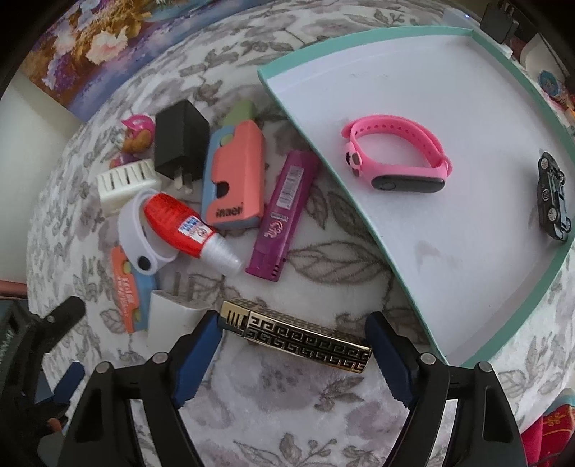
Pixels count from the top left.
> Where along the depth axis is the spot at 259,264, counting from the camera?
125 millimetres
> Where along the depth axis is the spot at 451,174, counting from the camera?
112 millimetres
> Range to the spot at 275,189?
127 millimetres
